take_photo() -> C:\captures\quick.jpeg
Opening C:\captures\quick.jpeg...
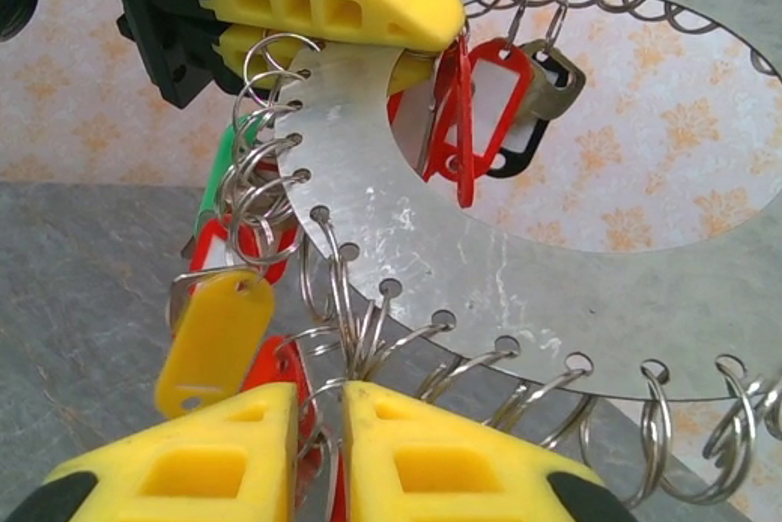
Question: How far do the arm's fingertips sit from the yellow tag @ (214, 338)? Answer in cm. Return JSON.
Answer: {"value_cm": 6.4}

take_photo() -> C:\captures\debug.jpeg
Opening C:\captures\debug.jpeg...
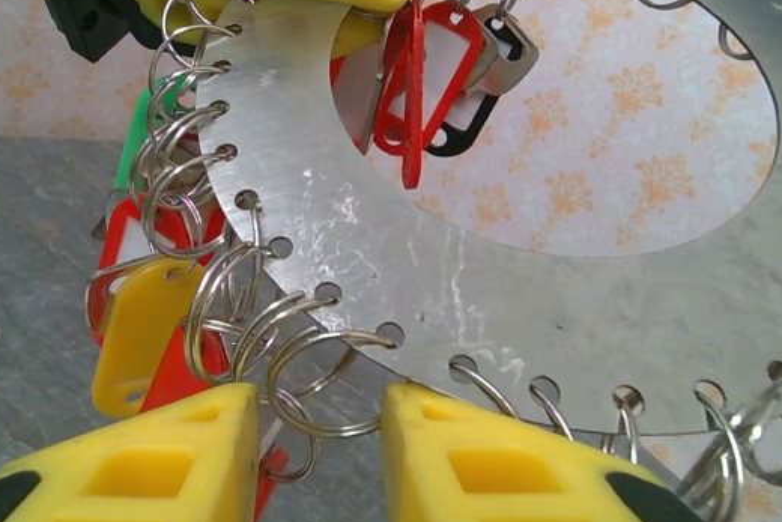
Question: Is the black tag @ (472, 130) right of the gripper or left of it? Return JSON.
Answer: {"value": "right"}

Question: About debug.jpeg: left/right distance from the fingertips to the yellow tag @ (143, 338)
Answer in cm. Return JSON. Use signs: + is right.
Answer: {"right_cm": -4.1}

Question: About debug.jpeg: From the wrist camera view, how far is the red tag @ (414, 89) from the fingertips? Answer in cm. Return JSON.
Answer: {"value_cm": 7.9}

